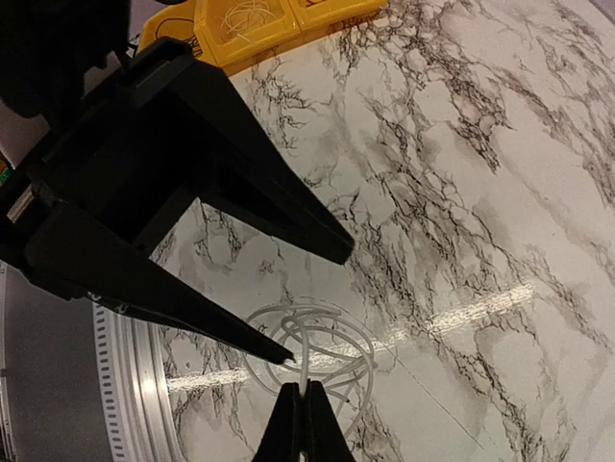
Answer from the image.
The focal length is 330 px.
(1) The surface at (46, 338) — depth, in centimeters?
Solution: Estimated at 41.6 cm.
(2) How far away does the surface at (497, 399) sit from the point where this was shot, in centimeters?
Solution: The depth is 21.1 cm.
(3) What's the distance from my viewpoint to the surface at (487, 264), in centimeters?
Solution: Roughly 24.9 cm from the viewpoint.
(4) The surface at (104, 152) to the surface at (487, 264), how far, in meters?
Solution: My estimate is 0.277 m.
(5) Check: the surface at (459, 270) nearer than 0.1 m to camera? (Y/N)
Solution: N
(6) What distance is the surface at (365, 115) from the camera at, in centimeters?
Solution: The surface at (365, 115) sits about 33.3 cm away.
